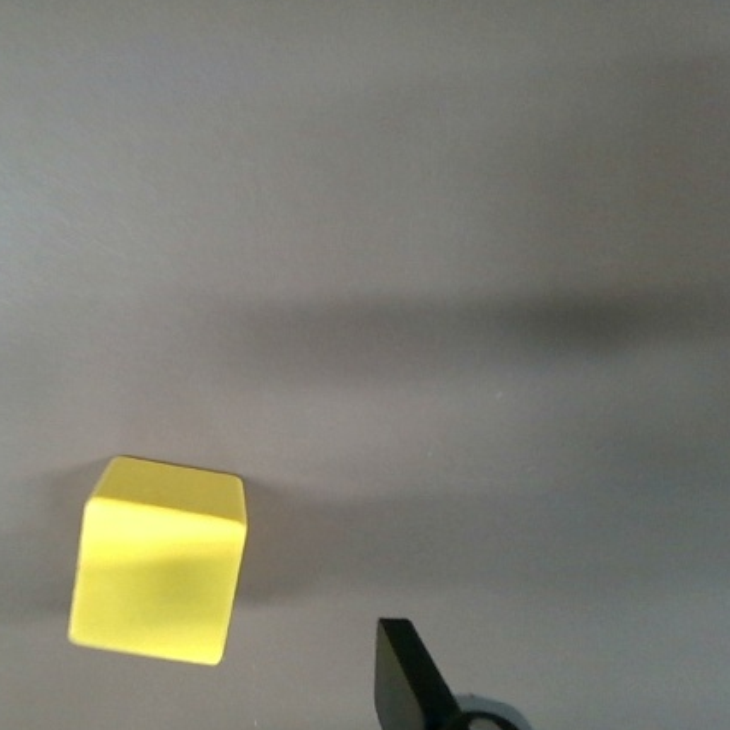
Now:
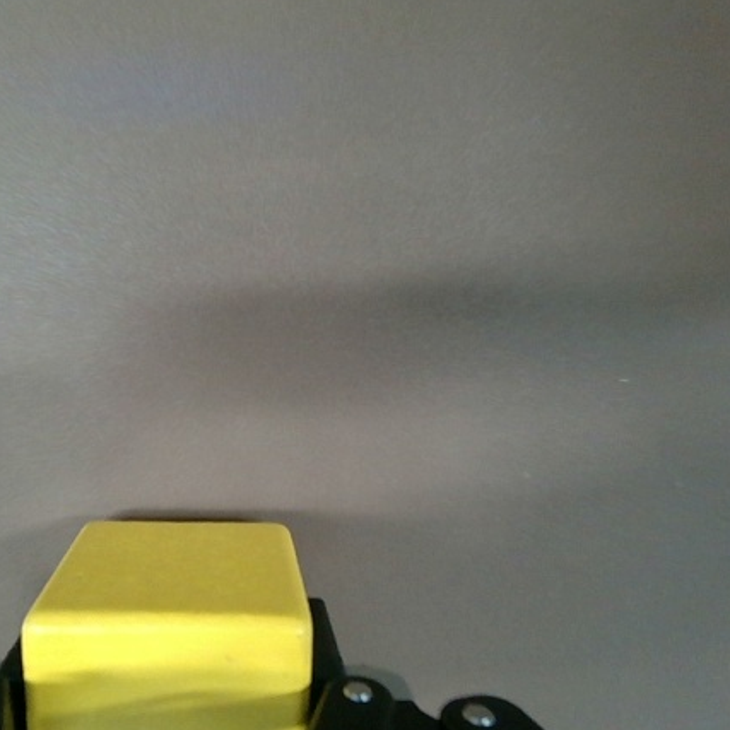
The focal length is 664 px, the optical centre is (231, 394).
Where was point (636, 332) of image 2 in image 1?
[512, 359]
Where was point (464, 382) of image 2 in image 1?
[393, 384]
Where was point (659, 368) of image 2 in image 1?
[526, 384]
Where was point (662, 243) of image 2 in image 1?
[533, 300]
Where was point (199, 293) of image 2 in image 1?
[217, 310]
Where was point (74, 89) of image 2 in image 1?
[143, 165]
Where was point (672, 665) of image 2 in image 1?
[522, 589]
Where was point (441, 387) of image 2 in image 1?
[377, 386]
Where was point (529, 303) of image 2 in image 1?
[441, 334]
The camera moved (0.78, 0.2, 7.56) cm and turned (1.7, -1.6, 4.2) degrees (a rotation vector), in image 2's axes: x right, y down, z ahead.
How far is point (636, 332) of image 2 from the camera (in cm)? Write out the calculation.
Match in image 1: (512, 359)
Lens distortion: small
With the camera's turn undone = (512, 359) rotated by (-1.7, 1.6, -4.2) degrees = (531, 357)
Parallax in x = 531 - 636 = -105 px
Pixels from centre = 531 - 231 = 300 px
Depth = (focal length · move right - pixels from centre · move ahead) / parallax = (664 · 0.78 - 300 · 7.56) / (-105) = (517.92 - 2268) / (-105) = -1750.08 / (-105) = 16.7 cm
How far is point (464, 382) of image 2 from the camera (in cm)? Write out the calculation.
Match in image 1: (393, 384)
Lens distortion: small
With the camera's turn undone = (393, 384) rotated by (-1.7, 1.6, -4.2) degrees = (412, 391)
Parallax in x = 412 - 464 = -52 px
Pixels from centre = 412 - 231 = 181 px
Depth = (focal length · move right - pixels from centre · move ahead) / parallax = (664 · 0.78 - 181 · 7.56) / (-52) = (517.92 - 1368.36) / (-52) = -850.44 / (-52) = 16.4 cm
